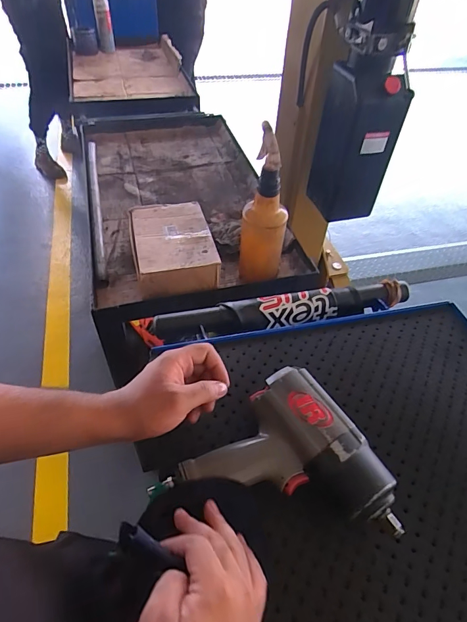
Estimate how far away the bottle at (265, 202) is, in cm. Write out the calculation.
Opposite edges: (267, 120), (252, 282)
Physical span ≈ 31.1 cm
Apparent span = √((267 − 252)² + (282 − 120)²) = 163 px
Focal length ≈ 400 px
Depth = focal length × physical span / apparent span = 400 × 31.1 / 163 = 76.3 cm
